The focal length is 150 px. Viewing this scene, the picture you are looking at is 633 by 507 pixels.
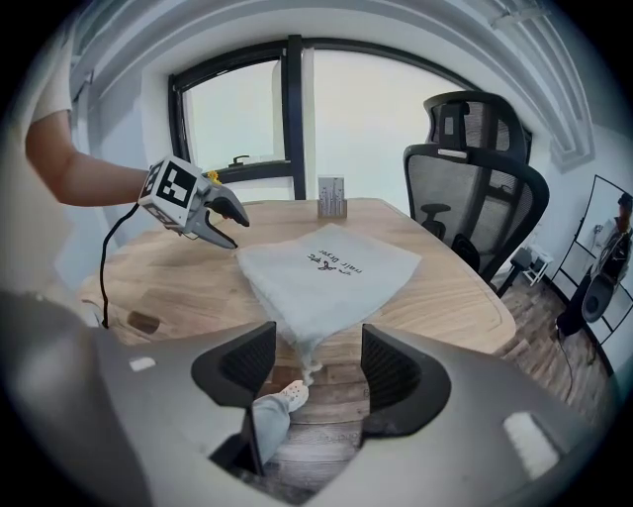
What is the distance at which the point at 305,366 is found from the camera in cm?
14.4

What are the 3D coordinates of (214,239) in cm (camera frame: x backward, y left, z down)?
(-24.2, 19.3, -2.3)

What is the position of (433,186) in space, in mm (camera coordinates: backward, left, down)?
(-426, -405, -229)

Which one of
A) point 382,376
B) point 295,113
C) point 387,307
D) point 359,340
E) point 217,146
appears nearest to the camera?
point 382,376

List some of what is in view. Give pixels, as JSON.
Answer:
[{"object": "white shoe", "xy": [291, 396]}]

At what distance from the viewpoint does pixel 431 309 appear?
7.51 inches

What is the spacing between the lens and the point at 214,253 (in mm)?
334

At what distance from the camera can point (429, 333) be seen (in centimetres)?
16.0

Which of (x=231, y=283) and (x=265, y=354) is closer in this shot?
(x=265, y=354)

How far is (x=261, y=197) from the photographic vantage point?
1.007 metres

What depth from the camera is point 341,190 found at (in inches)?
18.79

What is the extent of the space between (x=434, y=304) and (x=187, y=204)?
1.337 ft

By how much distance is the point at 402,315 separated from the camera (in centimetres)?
19.0

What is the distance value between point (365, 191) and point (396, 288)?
96.2 cm

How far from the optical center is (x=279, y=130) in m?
0.774

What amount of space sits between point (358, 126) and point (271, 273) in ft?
3.453

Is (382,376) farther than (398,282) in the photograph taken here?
No

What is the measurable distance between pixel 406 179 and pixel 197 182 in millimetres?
697
